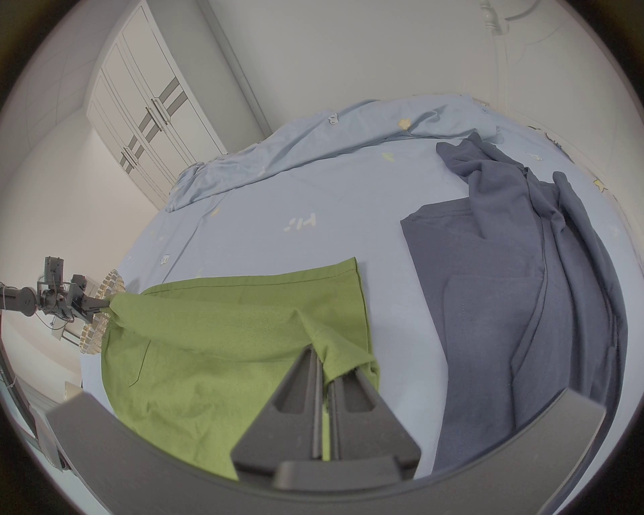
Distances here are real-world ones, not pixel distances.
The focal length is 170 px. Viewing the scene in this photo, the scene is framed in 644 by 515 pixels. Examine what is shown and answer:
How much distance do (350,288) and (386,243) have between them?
70mm

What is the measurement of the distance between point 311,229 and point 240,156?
48.4 centimetres

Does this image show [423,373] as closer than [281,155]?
Yes

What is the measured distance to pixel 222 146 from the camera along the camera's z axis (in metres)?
0.93

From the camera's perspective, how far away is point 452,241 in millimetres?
153

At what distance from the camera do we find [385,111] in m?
0.35

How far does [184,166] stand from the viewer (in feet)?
3.57

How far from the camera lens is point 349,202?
0.25 metres

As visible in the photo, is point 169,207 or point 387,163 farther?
point 169,207

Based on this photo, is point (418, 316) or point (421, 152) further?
point (421, 152)

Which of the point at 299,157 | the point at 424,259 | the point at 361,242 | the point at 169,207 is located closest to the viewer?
the point at 424,259

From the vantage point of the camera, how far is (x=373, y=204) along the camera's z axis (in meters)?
0.23

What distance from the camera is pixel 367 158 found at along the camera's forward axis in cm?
33.1

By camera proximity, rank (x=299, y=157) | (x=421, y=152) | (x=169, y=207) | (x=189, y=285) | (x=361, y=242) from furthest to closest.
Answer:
(x=169, y=207), (x=299, y=157), (x=421, y=152), (x=189, y=285), (x=361, y=242)

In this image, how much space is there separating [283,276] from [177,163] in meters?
1.66

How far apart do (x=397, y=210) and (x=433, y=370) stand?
184 mm

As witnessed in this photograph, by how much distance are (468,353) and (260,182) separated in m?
0.51

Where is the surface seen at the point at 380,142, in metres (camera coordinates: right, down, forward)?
(0.146, -0.286, 0.370)

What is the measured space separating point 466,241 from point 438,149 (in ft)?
0.81

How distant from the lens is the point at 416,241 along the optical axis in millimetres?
171

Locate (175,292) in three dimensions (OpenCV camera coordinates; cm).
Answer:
(-25.7, 6.1, 24.6)

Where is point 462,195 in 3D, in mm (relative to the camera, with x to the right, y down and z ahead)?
(194, -85, 191)

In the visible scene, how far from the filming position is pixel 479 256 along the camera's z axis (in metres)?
0.13
